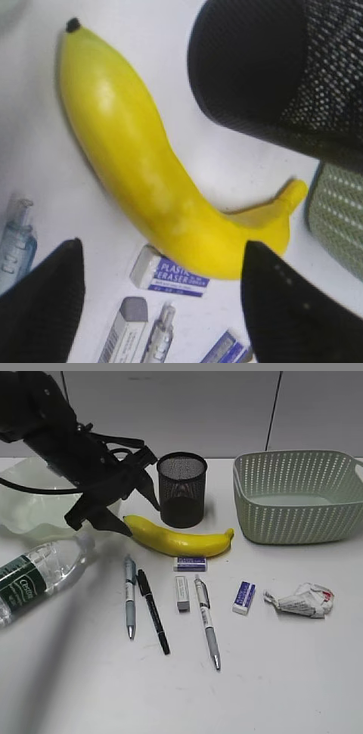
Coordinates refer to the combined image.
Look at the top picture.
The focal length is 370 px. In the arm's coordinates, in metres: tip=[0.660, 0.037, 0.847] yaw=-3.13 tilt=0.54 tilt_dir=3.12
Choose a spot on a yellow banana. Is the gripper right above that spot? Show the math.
Yellow banana: at (139, 173)
Spot straight below the gripper: (84, 187)
Offset right in the picture ≈ 0.014 m
Offset up in the picture ≈ 0.015 m
Picture right, in the arm's axes = (cos(yaw), sin(yaw)) = (cos(-3.13), sin(-3.13)) = (-1.000, -0.012)
Picture up, in the arm's axes = (-sin(yaw), cos(yaw)) = (0.012, -1.000)
Move = offset right × picture right + offset up × picture up = 0.014 × (-1.000, -0.012) + 0.015 × (0.012, -1.000) = (-0.014, -0.015) m
Goal = tip + move = (0.660, 0.037) + (-0.014, -0.015) = (0.646, 0.022) m
Length of the move = √((-0.014)² + (-0.015)²) = 0.021 m
Lined up (within 0.02 m)? 0.021 ≥ 0.02, so no
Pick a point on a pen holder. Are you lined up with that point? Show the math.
Pen holder: at (290, 68)
Spot straight below the gripper: (84, 187)
Offset right in the picture ≈ 0.053 m
Offset up in the picture ≈ 0.058 m
Picture right, in the arm's axes = (cos(yaw), sin(yaw)) = (cos(-3.13), sin(-3.13)) = (-1.000, -0.012)
Picture up, in the arm's axes = (-sin(yaw), cos(yaw)) = (0.012, -1.000)
Move = offset right × picture right + offset up × picture up = 0.053 × (-1.000, -0.012) + 0.058 × (0.012, -1.000) = (-0.052, -0.059) m
Goal = tip + move = (0.660, 0.037) + (-0.052, -0.059) = (0.608, -0.022) m
Length of the move = √((-0.052)² + (-0.059)²) = 0.079 m
Lined up (within 0.02 m)? 0.079 ≥ 0.02, so no
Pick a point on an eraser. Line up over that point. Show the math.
Eraser: at (169, 275)
Spot straight below the gripper: (84, 187)
Offset right in the picture ≈ 0.042 m
Offset up in the picture ≈ -0.059 m
Picture right, in the arm's axes = (cos(yaw), sin(yaw)) = (cos(-3.13), sin(-3.13)) = (-1.000, -0.012)
Picture up, in the arm's axes = (-sin(yaw), cos(yaw)) = (0.012, -1.000)
Move = offset right × picture right + offset up × picture up = 0.042 × (-1.000, -0.012) + (-0.059) × (0.012, -1.000) = (-0.043, 0.058) m
Goal = tip + move = (0.660, 0.037) + (-0.043, 0.058) = (0.617, 0.095) m
Length of the move = √((-0.043)² + 0.058²) = 0.072 m
Lined up already (within 0.02 m)? 0.072 ≥ 0.02, so no
